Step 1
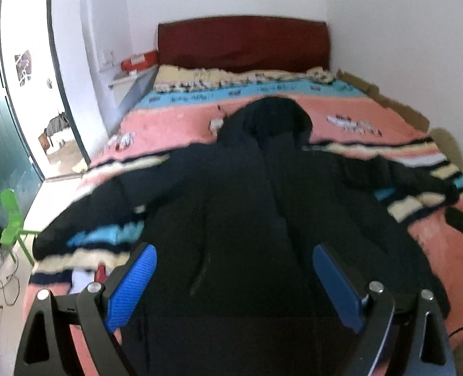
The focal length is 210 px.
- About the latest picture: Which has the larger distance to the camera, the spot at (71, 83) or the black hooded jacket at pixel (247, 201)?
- The spot at (71, 83)
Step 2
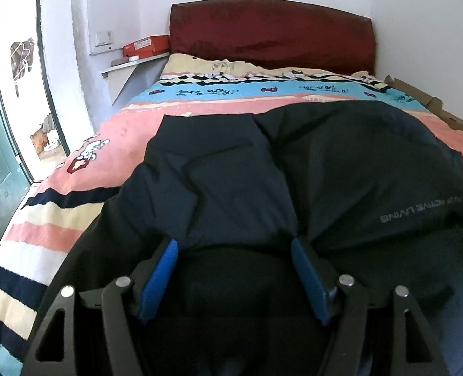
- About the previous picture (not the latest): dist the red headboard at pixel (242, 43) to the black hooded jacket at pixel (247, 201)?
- 59.3 inches
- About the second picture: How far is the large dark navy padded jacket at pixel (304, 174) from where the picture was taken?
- 5.2 inches
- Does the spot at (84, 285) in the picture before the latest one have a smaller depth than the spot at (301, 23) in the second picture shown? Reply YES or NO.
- YES
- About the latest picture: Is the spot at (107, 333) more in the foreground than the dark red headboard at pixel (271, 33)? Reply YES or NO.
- YES
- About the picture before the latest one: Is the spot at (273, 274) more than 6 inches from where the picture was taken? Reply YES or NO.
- YES
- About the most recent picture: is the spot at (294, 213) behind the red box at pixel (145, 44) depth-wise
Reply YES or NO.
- NO
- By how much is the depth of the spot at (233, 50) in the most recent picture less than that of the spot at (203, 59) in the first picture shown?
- 12.5 inches
